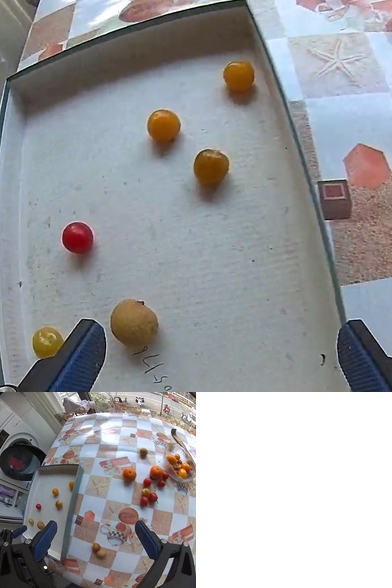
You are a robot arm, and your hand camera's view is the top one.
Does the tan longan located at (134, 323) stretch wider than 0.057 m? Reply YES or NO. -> NO
